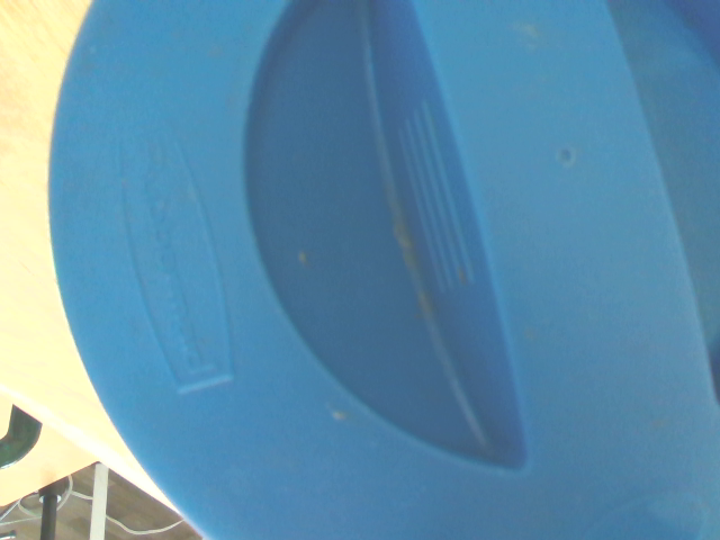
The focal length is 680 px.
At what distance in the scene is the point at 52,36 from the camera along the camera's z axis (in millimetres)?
288

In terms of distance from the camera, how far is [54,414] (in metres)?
0.466

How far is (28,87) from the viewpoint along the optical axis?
0.300 metres

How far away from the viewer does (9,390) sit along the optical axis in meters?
0.440

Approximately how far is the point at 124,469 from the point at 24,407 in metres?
0.108

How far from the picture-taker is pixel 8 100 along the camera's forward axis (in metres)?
0.303

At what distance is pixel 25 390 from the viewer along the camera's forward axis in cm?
44.3

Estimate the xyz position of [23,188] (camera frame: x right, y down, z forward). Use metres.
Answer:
(-0.166, -0.037, 0.337)

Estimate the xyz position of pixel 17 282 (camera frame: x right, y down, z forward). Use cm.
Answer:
(-18.9, 1.0, 37.9)

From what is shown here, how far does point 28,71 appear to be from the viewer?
0.295 meters

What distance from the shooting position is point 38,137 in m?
0.320

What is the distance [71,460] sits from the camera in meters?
0.716

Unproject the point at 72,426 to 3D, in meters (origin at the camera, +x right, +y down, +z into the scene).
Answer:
(-0.201, 0.113, 0.479)
